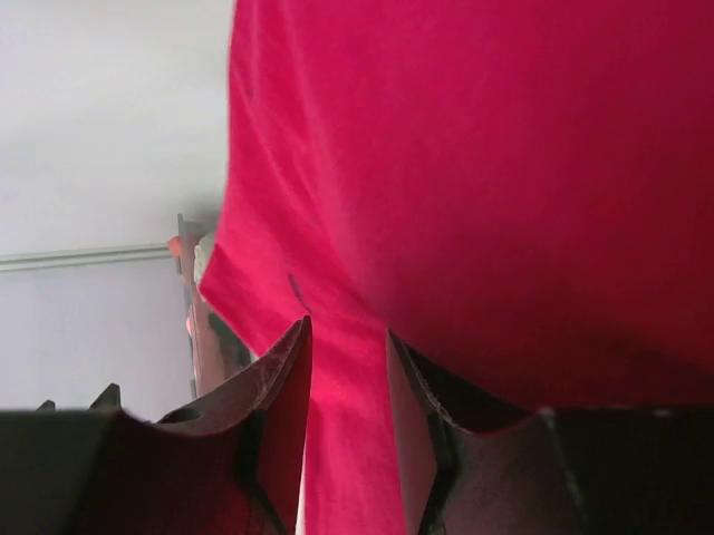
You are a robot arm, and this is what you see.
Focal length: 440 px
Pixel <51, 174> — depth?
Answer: It's about 61.0 cm away.
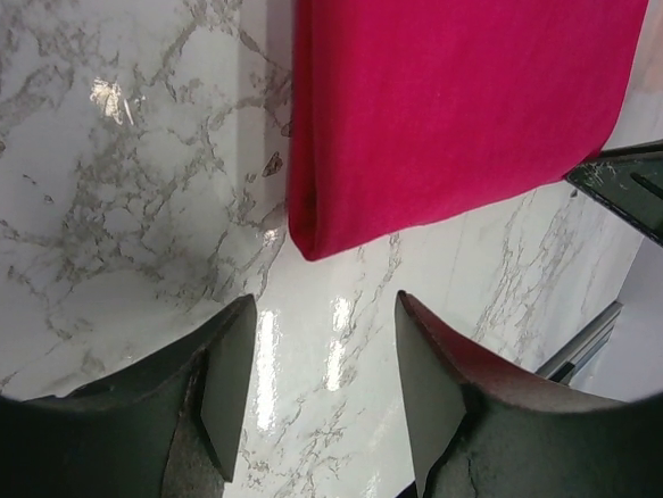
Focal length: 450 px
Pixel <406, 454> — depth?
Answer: It's about 33.0 cm away.
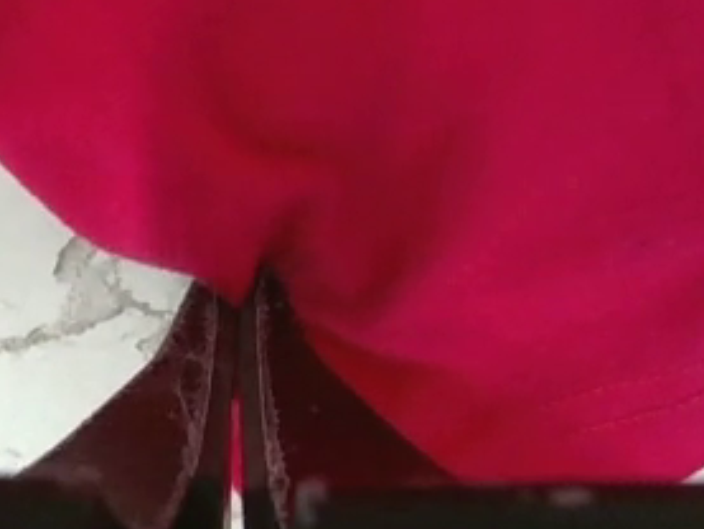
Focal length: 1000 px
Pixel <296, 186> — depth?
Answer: It's about 13.6 cm away.
